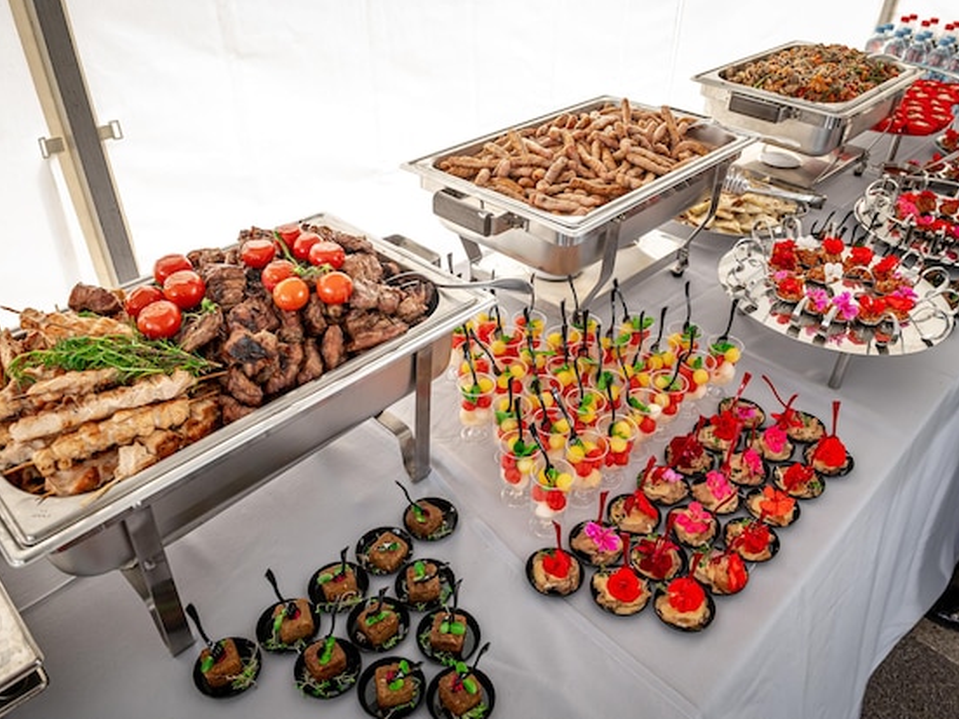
> distance from camera to the roasted vegetable dish at (813, 73)? In centimetres, please.
I'd say 167.1 cm.
> distance from camera to the fresh rosemary sprig at (112, 357)? In centimetres, please.
I'd say 73.6 cm.
> distance from camera to the serving spoon at (469, 282)? In centimetres, please.
I'd say 91.5 cm.
